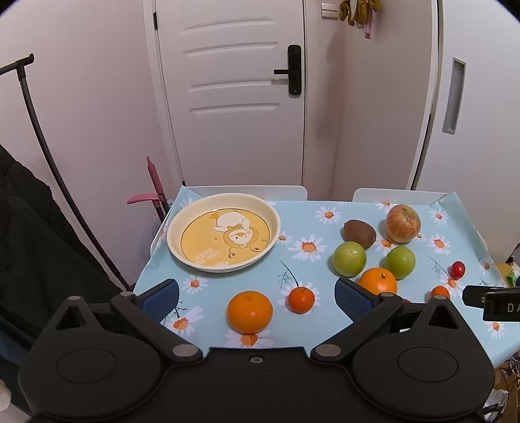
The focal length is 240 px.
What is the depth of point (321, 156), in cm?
134.6
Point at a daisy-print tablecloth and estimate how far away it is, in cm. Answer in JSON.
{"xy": [305, 227], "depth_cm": 46.0}
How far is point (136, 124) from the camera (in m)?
1.012
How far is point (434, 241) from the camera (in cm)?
40.9
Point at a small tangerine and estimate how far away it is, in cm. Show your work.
Location: (302, 299)
Edges: (293, 312), (308, 288)
Span in the image = sqrt((308 - 293)**2 + (312 - 288)**2) = 28 px
Real span ~ 3.8 cm
Depth = focal length * real span / span in the image = 240 * 3.8 / 28 = 32.6 cm
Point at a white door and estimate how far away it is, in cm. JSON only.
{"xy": [234, 97], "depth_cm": 115.6}
